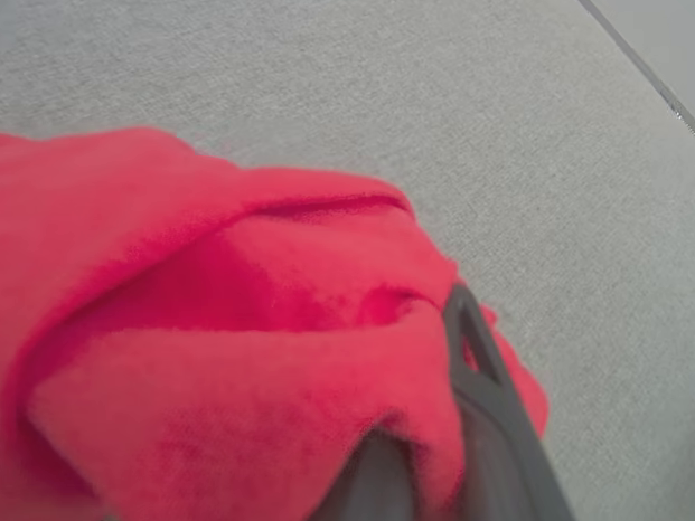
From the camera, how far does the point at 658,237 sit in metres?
0.359

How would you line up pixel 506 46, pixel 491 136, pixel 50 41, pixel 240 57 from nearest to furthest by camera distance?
pixel 50 41 < pixel 240 57 < pixel 491 136 < pixel 506 46

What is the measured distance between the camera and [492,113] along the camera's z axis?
1.134ft

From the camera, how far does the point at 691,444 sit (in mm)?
304

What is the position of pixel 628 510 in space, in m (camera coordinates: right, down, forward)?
(0.141, 0.127, 0.268)

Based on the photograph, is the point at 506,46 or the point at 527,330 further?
the point at 506,46

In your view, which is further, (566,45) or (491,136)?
(566,45)

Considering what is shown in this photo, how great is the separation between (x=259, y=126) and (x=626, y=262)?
23.8cm

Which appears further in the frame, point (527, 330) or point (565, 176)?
point (565, 176)

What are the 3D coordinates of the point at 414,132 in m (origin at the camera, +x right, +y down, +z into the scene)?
(0.038, -0.074, 0.312)

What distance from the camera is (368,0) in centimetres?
35.3

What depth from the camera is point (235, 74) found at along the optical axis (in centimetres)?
28.5

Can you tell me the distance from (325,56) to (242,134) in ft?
0.267

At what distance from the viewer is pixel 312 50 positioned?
31.3 cm

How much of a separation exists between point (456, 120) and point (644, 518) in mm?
243

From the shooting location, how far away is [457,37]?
0.370 metres

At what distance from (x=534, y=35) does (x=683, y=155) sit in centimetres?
16.3

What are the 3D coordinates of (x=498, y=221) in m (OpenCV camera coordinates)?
(0.085, -0.022, 0.305)

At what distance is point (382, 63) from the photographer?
329 mm

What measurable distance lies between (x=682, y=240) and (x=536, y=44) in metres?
0.187

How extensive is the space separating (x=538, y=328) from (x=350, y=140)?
140mm

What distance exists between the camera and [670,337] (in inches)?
12.92

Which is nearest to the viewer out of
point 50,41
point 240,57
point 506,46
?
point 50,41
